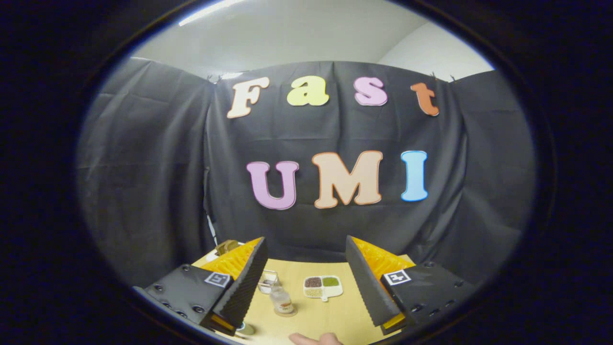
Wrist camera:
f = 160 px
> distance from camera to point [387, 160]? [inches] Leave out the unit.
28.5
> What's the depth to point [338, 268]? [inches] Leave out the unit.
23.8
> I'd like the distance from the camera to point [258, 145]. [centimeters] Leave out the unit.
85.7
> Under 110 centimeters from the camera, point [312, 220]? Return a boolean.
True
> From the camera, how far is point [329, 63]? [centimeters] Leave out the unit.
72.3
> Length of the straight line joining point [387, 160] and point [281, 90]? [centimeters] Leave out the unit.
76.0
